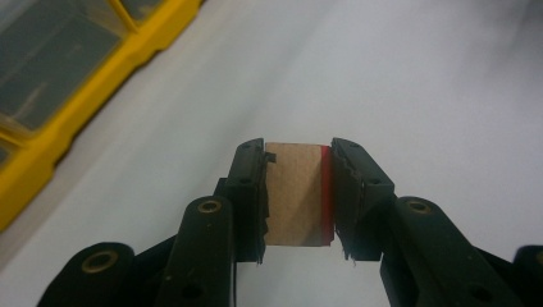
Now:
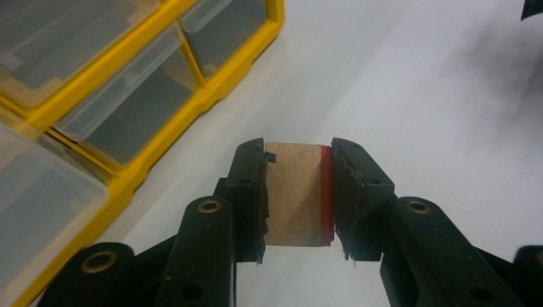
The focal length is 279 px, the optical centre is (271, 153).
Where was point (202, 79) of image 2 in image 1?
[133, 23]
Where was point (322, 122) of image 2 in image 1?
[284, 69]
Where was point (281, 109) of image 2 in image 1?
[235, 57]
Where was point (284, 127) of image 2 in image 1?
[239, 78]
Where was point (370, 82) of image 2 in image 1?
[341, 20]
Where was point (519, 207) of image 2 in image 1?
[516, 154]
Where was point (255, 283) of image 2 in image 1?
hidden
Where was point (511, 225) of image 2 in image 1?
[508, 175]
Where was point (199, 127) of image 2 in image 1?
[136, 84]
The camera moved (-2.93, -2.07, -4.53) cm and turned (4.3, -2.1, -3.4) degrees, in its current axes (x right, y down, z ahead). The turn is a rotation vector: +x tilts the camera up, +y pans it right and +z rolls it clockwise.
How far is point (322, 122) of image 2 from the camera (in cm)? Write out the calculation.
Match in image 1: (284, 69)
Lens distortion: small
Without the rotation = (284, 69) rotated by (-4.3, 2.1, 3.4) degrees = (298, 92)
Shift in y = 92 - 122 = -30 px
Pixels from centre = 92 - 153 = -61 px
Depth = (focal length × move down - pixels from centre × move ahead) / shift = (279 × (-2.07) - (-61) × (-4.53)) / (-30) = (-577.53 - 276.33) / (-30) = -853.86 / (-30) = 28.5 cm
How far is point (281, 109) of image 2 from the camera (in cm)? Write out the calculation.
Match in image 1: (235, 57)
Lens distortion: small
Without the rotation = (235, 57) rotated by (-4.3, 2.1, 3.4) degrees = (251, 79)
Shift in x = 251 - 281 = -30 px
Pixels from centre = 251 - 271 = -20 px
Depth = (focal length × move right - pixels from centre × move ahead) / shift = (279 × (-2.93) - (-20) × (-4.53)) / (-30) = (-817.47 - 90.6) / (-30) = -908.07 / (-30) = 30.3 cm
